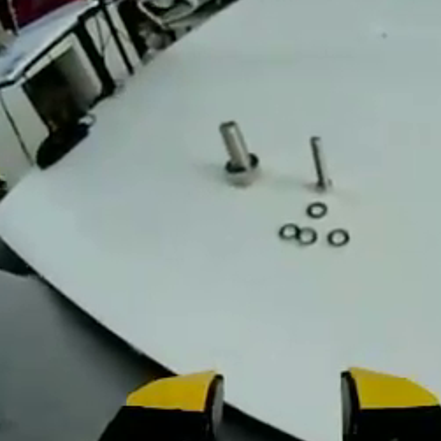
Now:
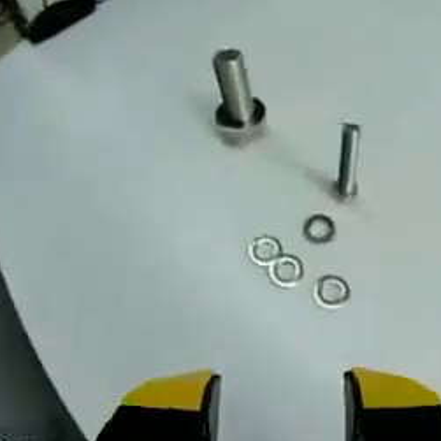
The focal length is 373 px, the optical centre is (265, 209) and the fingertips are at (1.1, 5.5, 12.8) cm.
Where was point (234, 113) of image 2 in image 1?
[239, 163]
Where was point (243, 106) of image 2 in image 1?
[243, 157]
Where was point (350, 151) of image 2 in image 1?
[320, 156]
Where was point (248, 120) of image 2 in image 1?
[248, 166]
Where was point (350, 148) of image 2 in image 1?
[319, 153]
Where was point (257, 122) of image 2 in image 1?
[254, 166]
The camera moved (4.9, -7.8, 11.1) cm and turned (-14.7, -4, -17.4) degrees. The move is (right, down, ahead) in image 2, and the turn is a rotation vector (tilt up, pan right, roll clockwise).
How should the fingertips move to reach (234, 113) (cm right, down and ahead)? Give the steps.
In image 1: (239, 163)
Lens distortion: small
Corrected for the turn = (239, 163) rotated by (14.7, 4, 17.4) degrees = (295, 60)
Parallax in x = 295 - 234 = 61 px
Pixels from centre = 295 - 265 = 30 px
Depth = (focal length * move right - pixels from centre * move ahead) / parallax = (373 * 4.9 - 30 * 11.1) / 61 = (1827.7 - 333) / 61 = 1494.7 / 61 = 24.5 cm
Right of the camera: about -2.1 cm
Down from the camera: about -6.5 cm
Offset = (right, down, depth) - fingertips = (-2.1, -6.5, 24.5) - (1.1, 5.5, 12.8) = (-3.2, -12.0, 11.7) cm
Is that point where the fingertips would close? no
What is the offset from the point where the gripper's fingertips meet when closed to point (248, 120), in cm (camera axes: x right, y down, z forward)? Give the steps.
In image 1: (248, 166)
Lens distortion: small
Corrected for the turn = (248, 166) rotated by (14.7, 4, 17.4) degrees = (303, 66)
Parallax in x = 303 - 248 = 55 px
Pixels from centre = 303 - 265 = 38 px
Depth = (focal length * move right - pixels from centre * move ahead) / parallax = (373 * 4.9 - 38 * 11.1) / 55 = (1827.7 - 421.8) / 55 = 1405.9 / 55 = 25.6 cm
Right of the camera: about -1.2 cm
Down from the camera: about -6.3 cm
Offset = (right, down, depth) - fingertips = (-1.2, -6.3, 25.6) - (1.1, 5.5, 12.8) = (-2.3, -11.8, 12.8) cm
Is that point where the fingertips would close? no
